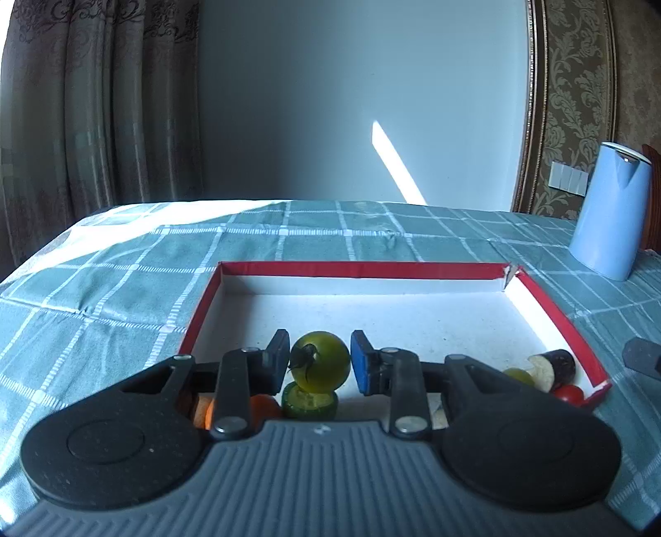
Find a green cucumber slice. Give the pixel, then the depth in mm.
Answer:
(309, 400), 154 mm

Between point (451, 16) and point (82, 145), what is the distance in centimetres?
117.7

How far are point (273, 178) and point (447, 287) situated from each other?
944 mm

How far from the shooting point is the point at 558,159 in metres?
0.750

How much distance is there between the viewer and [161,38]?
2.432 feet

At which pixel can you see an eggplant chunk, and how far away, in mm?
(554,368), 162 mm

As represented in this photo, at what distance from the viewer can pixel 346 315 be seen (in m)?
0.261

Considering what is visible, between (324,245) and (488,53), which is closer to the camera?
(324,245)

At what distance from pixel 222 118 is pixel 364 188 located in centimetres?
60.5

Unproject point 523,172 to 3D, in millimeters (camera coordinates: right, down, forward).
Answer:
(645, -288, 803)

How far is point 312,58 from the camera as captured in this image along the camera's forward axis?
2.941ft

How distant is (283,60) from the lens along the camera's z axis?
0.915 m

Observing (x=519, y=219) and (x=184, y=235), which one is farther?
(x=519, y=219)

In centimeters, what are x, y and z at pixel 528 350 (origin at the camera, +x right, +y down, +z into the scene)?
(18.6, 8.0, 22.3)

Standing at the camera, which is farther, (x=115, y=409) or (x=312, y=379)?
(x=312, y=379)

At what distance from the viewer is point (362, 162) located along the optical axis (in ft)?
3.366

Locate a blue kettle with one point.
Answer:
[612, 211]

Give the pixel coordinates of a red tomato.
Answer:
(569, 395)

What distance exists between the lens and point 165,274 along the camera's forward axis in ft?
1.022

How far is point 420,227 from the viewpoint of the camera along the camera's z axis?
1.542 ft

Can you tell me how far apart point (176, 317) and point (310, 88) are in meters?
0.959

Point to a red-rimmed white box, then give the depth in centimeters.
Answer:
[364, 269], 28.7 centimeters

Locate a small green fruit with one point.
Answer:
[519, 375]
